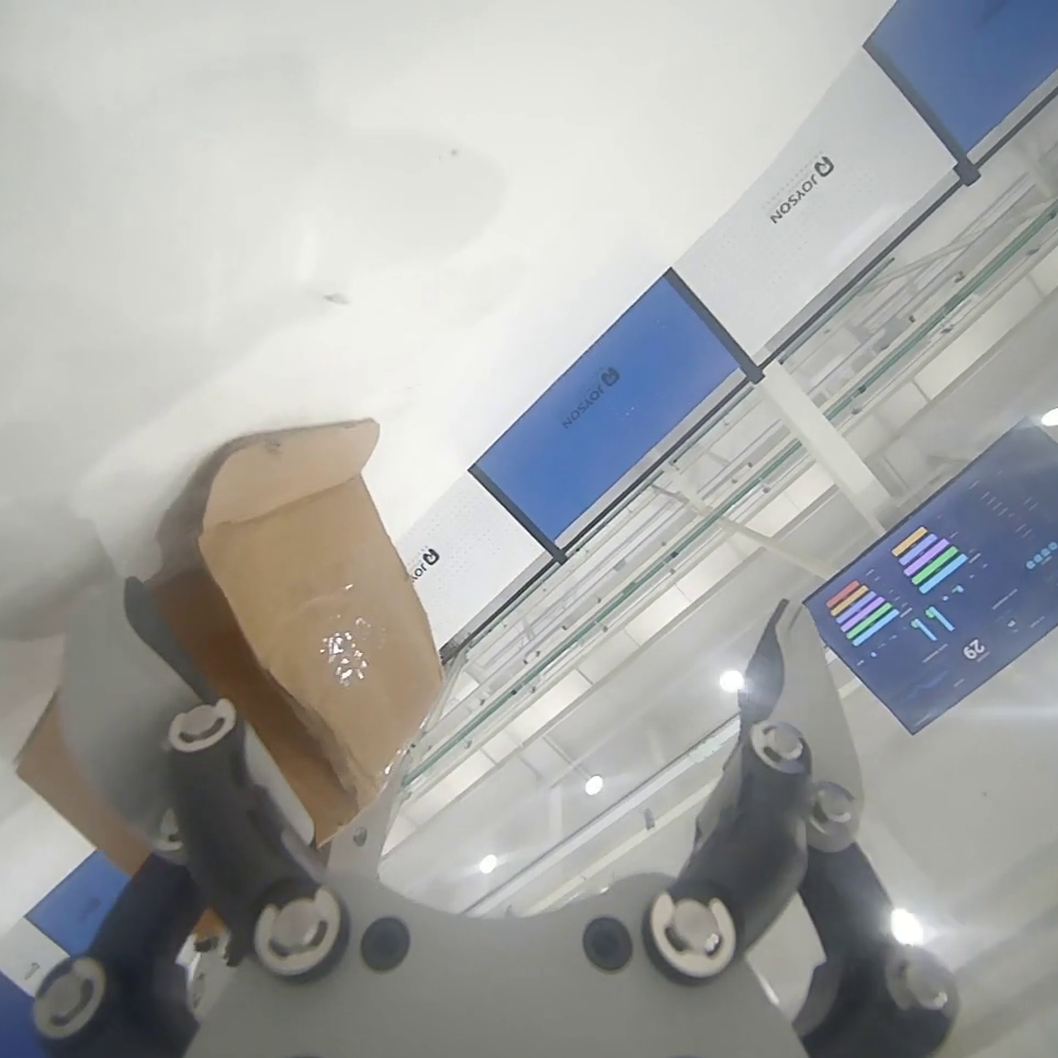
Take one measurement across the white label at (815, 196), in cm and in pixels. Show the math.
Physical span ~ 133.8 cm
Edge pixels: (704, 302), (911, 107)
Span in pixels = sqrt((911 - 704)**2 + (302 - 107)**2) = 284 px
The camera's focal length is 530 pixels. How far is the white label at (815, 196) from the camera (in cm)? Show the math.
Depth = focal length * physical span / span in pixels = 530 * 133.8 / 284 = 249.7 cm
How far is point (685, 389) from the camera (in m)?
2.89
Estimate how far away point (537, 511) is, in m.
3.12
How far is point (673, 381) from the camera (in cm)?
288.6
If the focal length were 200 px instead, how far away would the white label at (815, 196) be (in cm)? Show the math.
Depth = focal length * physical span / span in pixels = 200 * 133.8 / 284 = 94.2 cm
